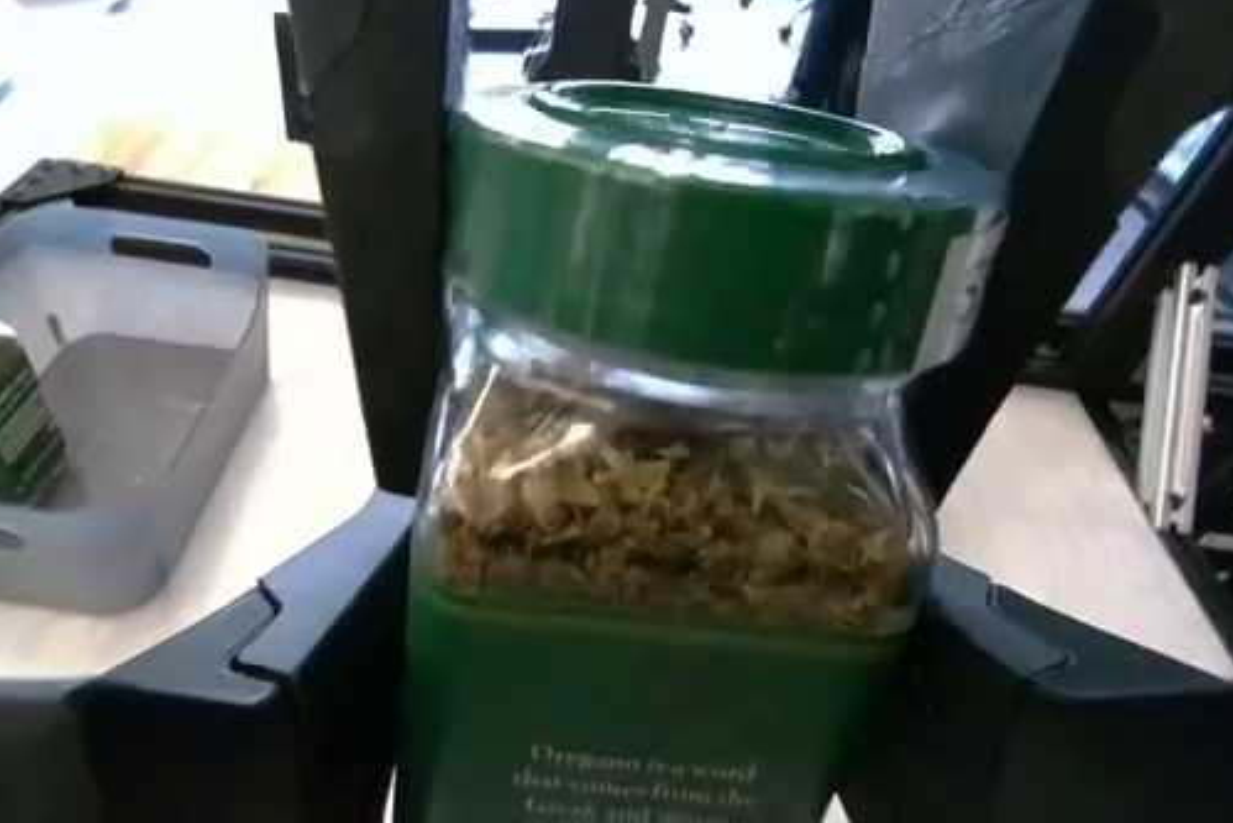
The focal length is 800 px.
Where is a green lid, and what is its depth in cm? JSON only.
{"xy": [710, 243], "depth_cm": 5.4}
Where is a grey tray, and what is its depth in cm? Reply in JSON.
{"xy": [191, 327], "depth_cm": 46.8}
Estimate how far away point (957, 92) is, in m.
0.08
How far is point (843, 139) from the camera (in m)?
0.08
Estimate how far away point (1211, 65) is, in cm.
6.5
